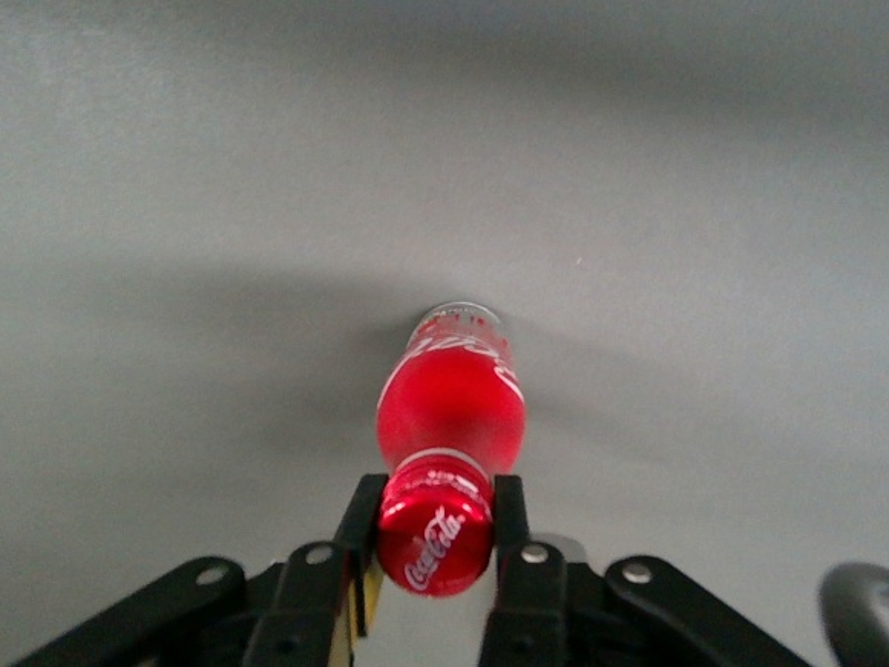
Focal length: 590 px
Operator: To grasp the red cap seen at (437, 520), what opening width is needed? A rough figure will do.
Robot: Roughly 1 inch
